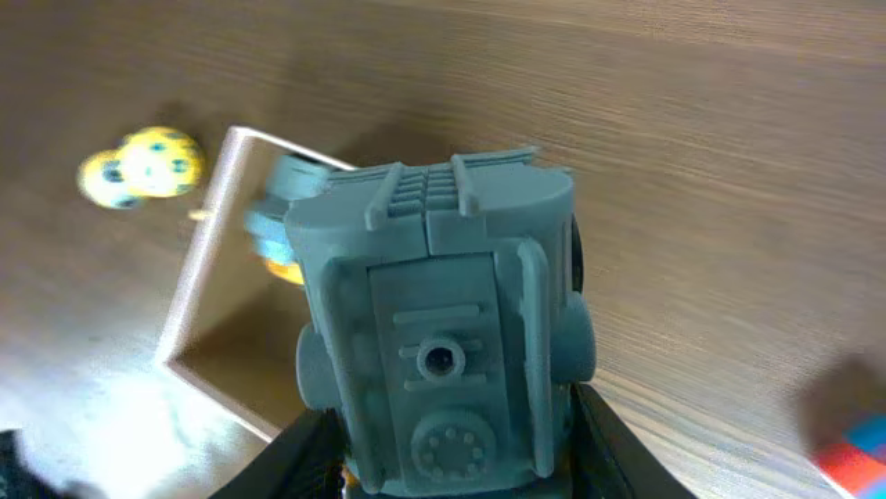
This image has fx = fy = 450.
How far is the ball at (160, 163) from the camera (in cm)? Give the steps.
Physical span ≈ 6.5 cm
Opposite edges: (160, 128), (160, 197)
Span in pixels = 197 - 128 = 69 px
Depth = focal length × physical span / span in pixels = 450 × 6.5 / 69 = 42.4 cm
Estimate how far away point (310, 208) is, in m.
0.08
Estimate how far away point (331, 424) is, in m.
0.07
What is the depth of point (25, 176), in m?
0.56
